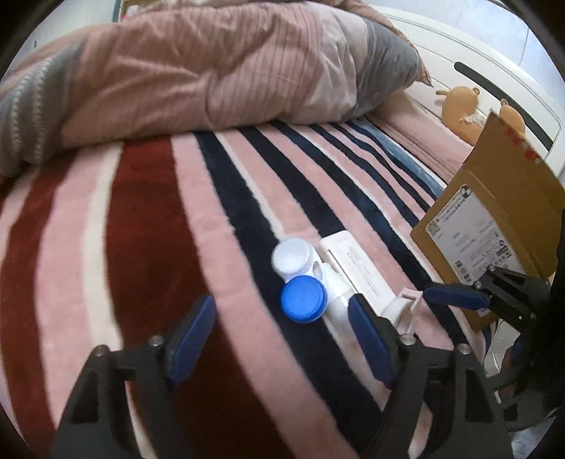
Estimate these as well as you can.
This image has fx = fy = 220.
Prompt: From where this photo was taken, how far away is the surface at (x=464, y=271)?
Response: about 16.8 centimetres

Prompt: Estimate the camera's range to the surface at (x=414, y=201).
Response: about 28.4 centimetres

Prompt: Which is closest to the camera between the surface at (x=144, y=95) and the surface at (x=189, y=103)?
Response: the surface at (x=144, y=95)

